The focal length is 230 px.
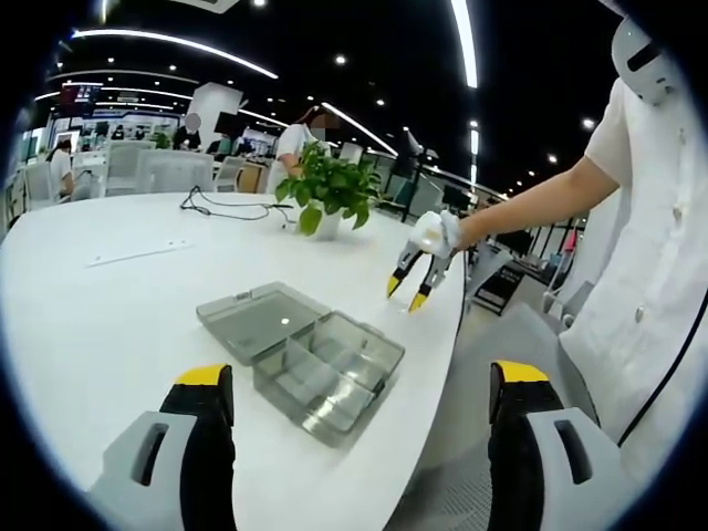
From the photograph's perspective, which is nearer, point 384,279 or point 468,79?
point 384,279

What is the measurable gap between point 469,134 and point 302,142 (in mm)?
3862

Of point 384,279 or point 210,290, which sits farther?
point 384,279

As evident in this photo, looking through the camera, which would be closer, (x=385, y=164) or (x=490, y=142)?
(x=490, y=142)

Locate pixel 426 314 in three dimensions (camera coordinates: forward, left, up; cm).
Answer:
(51.3, -15.4, -11.5)

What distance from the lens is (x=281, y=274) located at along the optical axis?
0.472 meters

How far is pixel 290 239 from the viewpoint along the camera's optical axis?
69.1cm

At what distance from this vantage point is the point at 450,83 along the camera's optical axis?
2460 millimetres

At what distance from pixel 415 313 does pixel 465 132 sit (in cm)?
464.5

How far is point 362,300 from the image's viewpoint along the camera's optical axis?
0.483 meters

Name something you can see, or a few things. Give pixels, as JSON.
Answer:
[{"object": "box", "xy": [326, 371]}]

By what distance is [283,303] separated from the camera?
34.3 cm

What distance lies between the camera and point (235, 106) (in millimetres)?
3966

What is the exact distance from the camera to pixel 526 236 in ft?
9.087

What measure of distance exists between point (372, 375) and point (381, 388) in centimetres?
6.6

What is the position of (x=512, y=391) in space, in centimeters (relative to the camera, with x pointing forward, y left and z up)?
(7.1, -6.4, -5.3)

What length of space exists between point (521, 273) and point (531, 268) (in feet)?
0.685

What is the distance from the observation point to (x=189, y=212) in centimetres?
61.9
